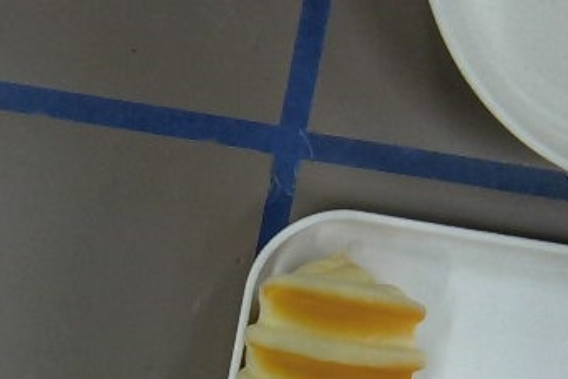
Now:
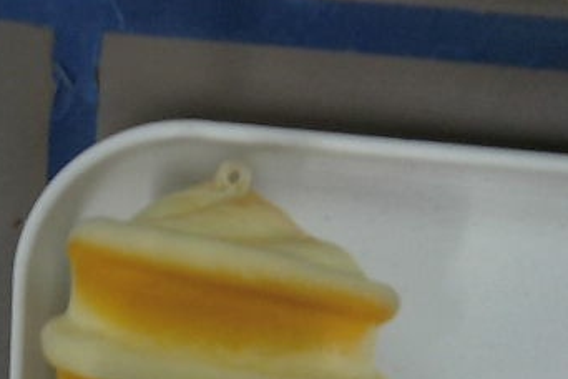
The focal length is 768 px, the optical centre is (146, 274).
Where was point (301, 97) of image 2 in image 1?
[406, 201]
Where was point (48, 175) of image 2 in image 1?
[262, 236]
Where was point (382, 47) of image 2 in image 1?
[452, 178]
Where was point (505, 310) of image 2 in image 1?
[512, 329]
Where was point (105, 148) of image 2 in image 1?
[304, 222]
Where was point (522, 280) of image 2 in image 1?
[522, 312]
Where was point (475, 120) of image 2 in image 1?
[500, 221]
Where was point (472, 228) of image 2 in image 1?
[496, 281]
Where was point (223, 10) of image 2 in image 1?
[368, 152]
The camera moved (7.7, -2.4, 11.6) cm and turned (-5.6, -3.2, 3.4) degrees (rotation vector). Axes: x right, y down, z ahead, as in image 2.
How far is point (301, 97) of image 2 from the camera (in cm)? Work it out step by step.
Match in image 1: (406, 201)
Lens distortion: small
Corrected for the turn = (406, 201) rotated by (5.6, 3.2, -3.4) degrees = (452, 105)
Shift in x = 452 − 301 = 151 px
Pixels from centre = 452 − 146 = 306 px
Depth = (focal length × move right − pixels from centre × move ahead) ÷ shift = (768 × 7.7 − 306 × 11.6) ÷ 151 = (5913.6 − 3549.6) ÷ 151 = 2364 ÷ 151 = 15.7 cm
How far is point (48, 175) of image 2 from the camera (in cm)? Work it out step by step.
Match in image 1: (262, 236)
Lens distortion: small
Corrected for the turn = (262, 236) rotated by (5.6, 3.2, -3.4) degrees = (303, 151)
Shift in x = 303 − 48 = 255 px
Pixels from centre = 303 − 146 = 157 px
Depth = (focal length × move right − pixels from centre × move ahead) ÷ shift = (768 × 7.7 − 157 × 11.6) ÷ 255 = (5913.6 − 1821.2) ÷ 255 = 4092.4 ÷ 255 = 16.0 cm
